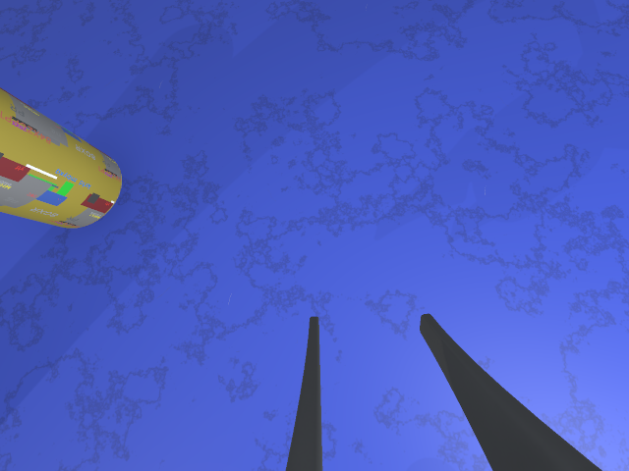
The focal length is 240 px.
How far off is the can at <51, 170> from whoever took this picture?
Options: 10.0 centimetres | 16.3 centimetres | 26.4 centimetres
16.3 centimetres
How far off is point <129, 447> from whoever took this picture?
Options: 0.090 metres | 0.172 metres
0.172 metres
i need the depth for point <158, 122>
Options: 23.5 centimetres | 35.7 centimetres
23.5 centimetres
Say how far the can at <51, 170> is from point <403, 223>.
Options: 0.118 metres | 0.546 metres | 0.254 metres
0.254 metres
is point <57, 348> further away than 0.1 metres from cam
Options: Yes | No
Yes
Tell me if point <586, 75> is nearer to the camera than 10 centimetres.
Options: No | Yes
No
